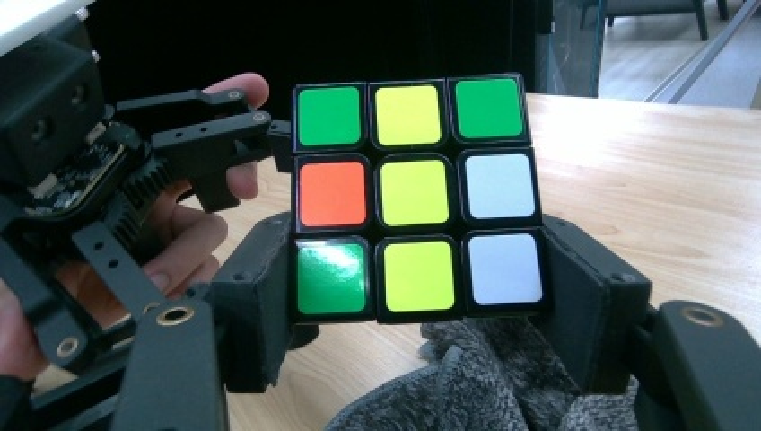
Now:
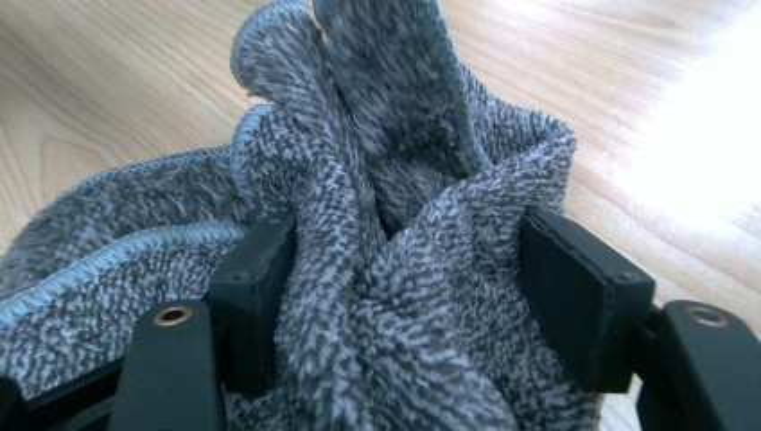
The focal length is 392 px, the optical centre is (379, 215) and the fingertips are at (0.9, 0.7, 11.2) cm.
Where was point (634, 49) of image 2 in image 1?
[678, 277]
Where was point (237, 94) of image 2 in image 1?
[407, 335]
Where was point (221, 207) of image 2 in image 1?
[419, 419]
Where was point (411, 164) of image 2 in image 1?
[544, 389]
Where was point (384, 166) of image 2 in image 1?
[529, 393]
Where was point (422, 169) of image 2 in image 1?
[551, 392]
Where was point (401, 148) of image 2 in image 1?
[537, 381]
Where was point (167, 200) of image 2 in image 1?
[392, 423]
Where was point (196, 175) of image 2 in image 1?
[400, 399]
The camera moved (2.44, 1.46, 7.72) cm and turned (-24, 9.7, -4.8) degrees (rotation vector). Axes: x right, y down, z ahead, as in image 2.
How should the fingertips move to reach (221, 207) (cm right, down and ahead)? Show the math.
Same point in image 1: (419, 419)
Lens distortion: small
With the camera's turn undone = (419, 419) rotated by (24, -9.7, 4.8) degrees = (342, 238)
Parallax in x = 342 - 221 = 121 px
Pixels from centre = 342 - 379 = -37 px
Depth = (focal length · move right - pixels from centre · move ahead) / parallax = (392 · 2.44 - (-37) · 7.72) / 121 = (956.48 - (-285.64)) / 121 = 1242.12 / 121 = 10.3 cm
Right of the camera = (x - centre x) · depth / focal length = (221 - 379) · 10.3 / 392 = -4.2 cm
Down from the camera = (y - centre y) · depth / focal length = (207 - 215) · 10.3 / 392 = -0.2 cm
From the fingertips = (right, down, depth) - fingertips = (-4.2, -0.2, 10.3) - (0.9, 0.7, 11.2) = (-5.1, -0.9, -0.9) cm
Between the fingers? no
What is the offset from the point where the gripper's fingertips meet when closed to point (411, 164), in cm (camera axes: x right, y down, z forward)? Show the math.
Same point in image 1: (544, 389)
Lens distortion: small
With the camera's turn undone = (544, 389) rotated by (24, -9.7, 4.8) degrees = (452, 219)
Parallax in y = 219 - 164 = 55 px
Pixels from centre = 219 - 215 = 4 px
Depth = (focal length · move down - pixels from centre · move ahead) / parallax = (392 · 1.46 - 4 · 7.72) / 55 = (572.32 - 30.88) / 55 = 541.44 / 55 = 9.8 cm
Right of the camera = (x - centre x) · depth / focal length = (411 - 379) · 9.8 / 392 = 0.8 cm
Down from the camera = (y - centre y) · depth / focal length = (164 - 215) · 9.8 / 392 = -1.3 cm
From the fingertips = (right, down, depth) - fingertips = (0.8, -1.3, 9.8) - (0.9, 0.7, 11.2) = (-0.1, -2.0, -1.4) cm
Between the fingers? no
